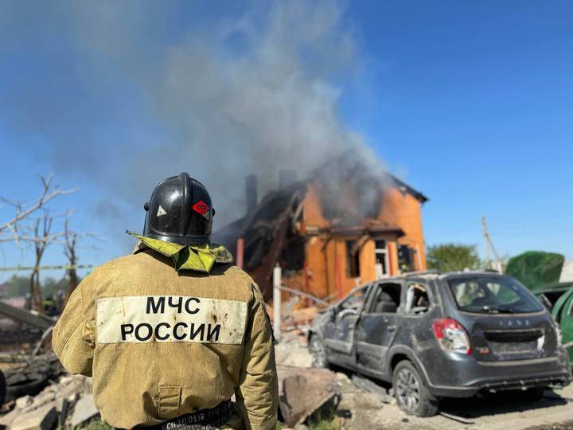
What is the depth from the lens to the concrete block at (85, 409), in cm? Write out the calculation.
Opposite edges: (69, 422), (95, 405)
Actual span across the line of sight ~ 33.0 cm
Span in pixels = sqrt((95 - 69)**2 + (422 - 405)**2) = 31 px
Focal length ~ 430 px
Depth = focal length * actual span / span in pixels = 430 * 33.0 / 31 = 457.7 cm
